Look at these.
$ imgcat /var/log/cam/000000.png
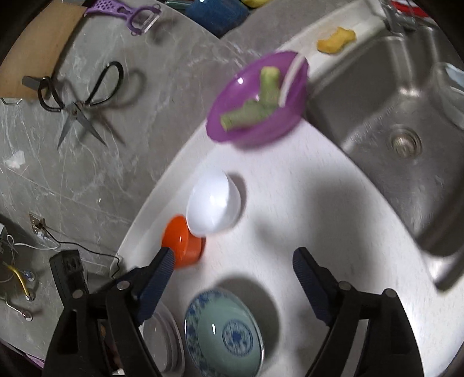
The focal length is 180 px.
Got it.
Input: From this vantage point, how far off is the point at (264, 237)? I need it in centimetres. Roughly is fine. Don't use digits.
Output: twenty-four centimetres
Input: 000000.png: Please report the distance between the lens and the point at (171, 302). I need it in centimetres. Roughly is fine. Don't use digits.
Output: thirty-two centimetres
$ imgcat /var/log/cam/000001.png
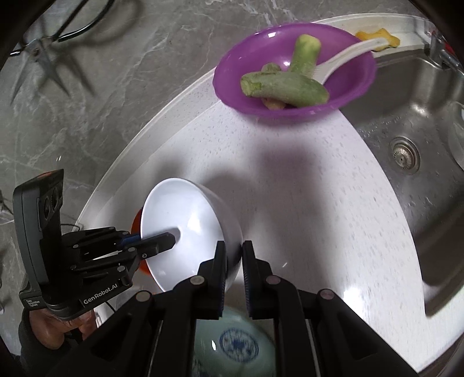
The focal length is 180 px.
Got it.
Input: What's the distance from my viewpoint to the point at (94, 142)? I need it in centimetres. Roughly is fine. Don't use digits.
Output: twenty-eight centimetres
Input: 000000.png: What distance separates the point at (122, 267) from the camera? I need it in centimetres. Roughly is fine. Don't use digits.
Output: sixty-seven centimetres
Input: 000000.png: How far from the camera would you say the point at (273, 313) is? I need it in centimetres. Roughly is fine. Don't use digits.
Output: eighteen centimetres
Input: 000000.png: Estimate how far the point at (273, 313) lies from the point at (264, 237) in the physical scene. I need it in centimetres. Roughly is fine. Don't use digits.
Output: ten centimetres
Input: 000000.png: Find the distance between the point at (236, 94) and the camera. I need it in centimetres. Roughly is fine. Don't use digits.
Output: thirty-five centimetres
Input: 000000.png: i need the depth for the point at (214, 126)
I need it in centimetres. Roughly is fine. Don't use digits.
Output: thirty-three centimetres
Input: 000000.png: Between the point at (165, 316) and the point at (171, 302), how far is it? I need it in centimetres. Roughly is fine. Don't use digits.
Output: four centimetres
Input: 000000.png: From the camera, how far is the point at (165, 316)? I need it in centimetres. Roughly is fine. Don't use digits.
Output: twenty-nine centimetres
